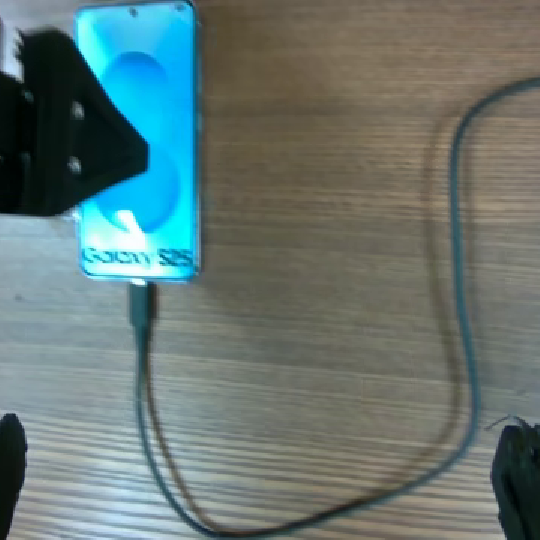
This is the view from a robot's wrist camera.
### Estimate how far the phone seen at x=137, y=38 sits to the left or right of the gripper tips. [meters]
0.066 m to the left

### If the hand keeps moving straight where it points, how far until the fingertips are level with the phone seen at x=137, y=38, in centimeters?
21.0 cm

